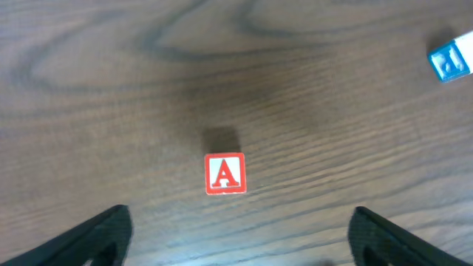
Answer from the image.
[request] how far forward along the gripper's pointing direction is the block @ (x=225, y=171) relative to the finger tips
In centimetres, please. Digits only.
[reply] 7.8
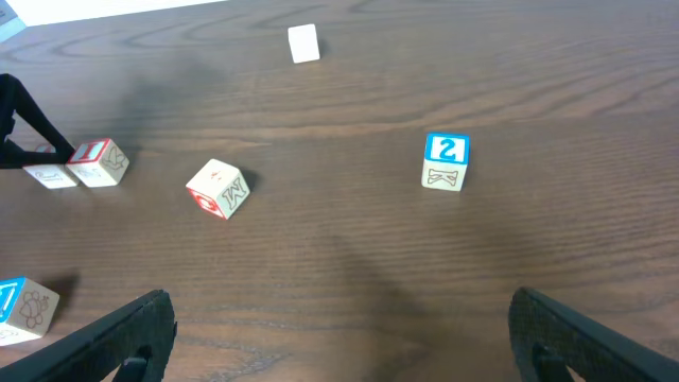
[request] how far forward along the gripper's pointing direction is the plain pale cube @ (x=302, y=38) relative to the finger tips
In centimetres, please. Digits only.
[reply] 35.0
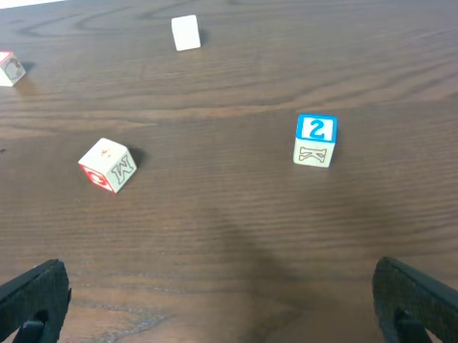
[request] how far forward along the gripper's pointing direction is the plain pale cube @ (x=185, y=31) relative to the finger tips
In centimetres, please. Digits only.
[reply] 34.9
